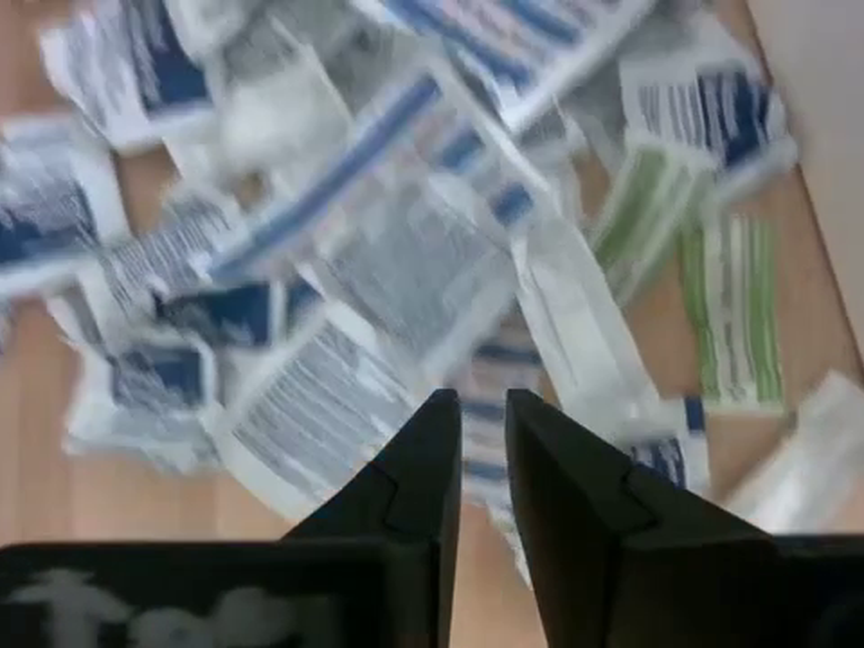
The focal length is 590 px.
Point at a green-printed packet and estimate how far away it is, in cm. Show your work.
Location: (728, 245)
Endpoints: (726, 218), (736, 411)
Apparent span = sqrt((736 - 726)^2 + (411 - 218)^2) = 193 px
True span ≈ 5.1 cm
Distance from the camera = focal length * true span / apparent span = 590 * 5.1 / 193 = 15.6 cm
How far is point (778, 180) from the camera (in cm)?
15.5
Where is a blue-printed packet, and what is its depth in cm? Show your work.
Location: (44, 216)
Endpoints: (21, 118), (51, 290)
Apparent span = sqrt((51 - 21)^2 + (290 - 118)^2) = 175 px
True span ≈ 5.3 cm
Distance from the camera = focal length * true span / apparent span = 590 * 5.3 / 175 = 17.9 cm
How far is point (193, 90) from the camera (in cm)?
16.1
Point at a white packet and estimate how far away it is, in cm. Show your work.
Location: (789, 497)
Endpoints: (785, 441), (848, 495)
Apparent span = sqrt((848 - 785)^2 + (495 - 441)^2) = 83 px
True span ≈ 2.1 cm
Distance from the camera = focal length * true span / apparent span = 590 * 2.1 / 83 = 14.9 cm
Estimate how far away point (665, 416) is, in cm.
15.5
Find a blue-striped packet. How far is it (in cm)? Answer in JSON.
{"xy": [121, 69], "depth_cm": 16.3}
